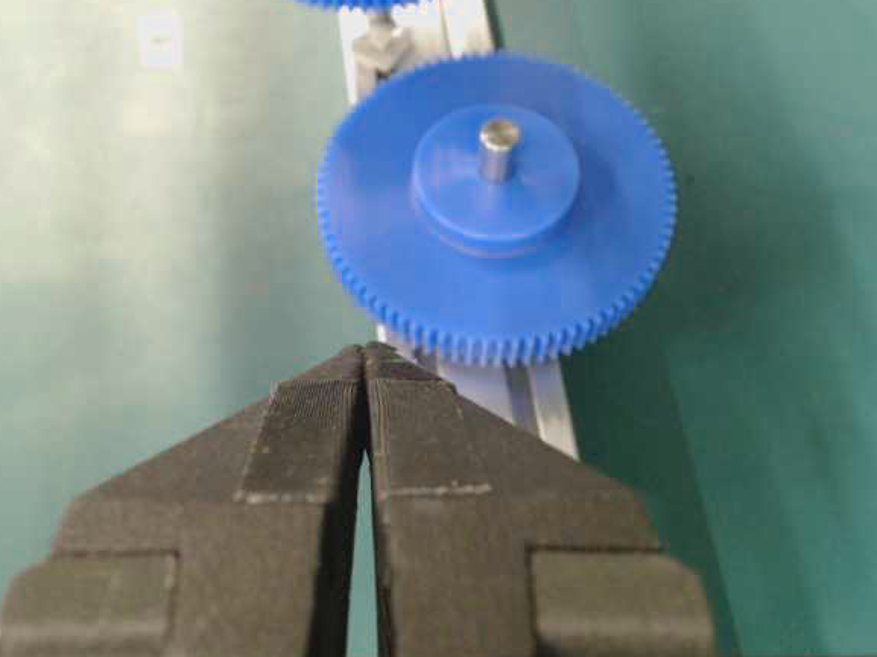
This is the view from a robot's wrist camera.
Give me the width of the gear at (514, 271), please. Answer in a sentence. The width of the gear at (514, 271) is 12 cm.
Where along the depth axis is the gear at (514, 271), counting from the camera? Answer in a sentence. From the lens, the gear at (514, 271) is about 31 cm away.
